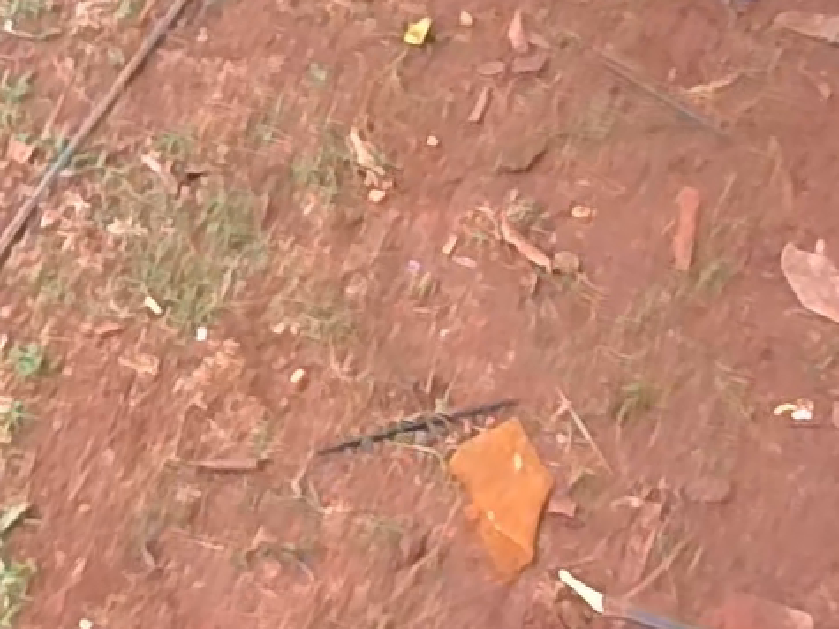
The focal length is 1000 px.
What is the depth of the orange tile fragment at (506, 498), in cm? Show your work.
Edge pixels: (468, 439), (530, 563)
Actual span ≈ 12.7 cm
Span in the image = √((530 − 468)² + (563 − 439)²) = 139 px
Distance from the camera = focal length × actual span / span in the image = 1000 × 12.7 / 139 = 91.4 cm
